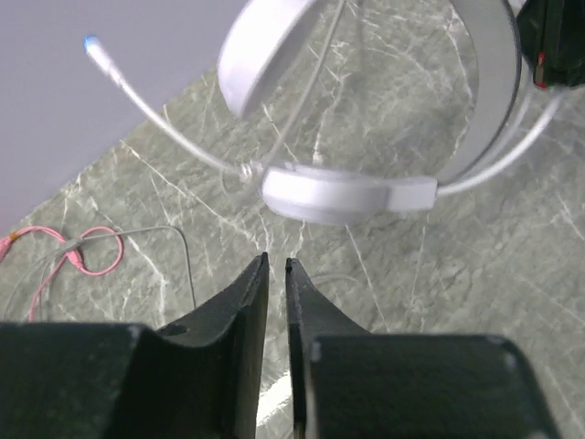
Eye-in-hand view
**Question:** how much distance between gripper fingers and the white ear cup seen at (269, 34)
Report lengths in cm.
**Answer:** roughly 13.1 centimeters

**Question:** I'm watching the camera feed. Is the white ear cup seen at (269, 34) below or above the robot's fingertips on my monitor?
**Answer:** above

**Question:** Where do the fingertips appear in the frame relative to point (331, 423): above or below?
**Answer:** above

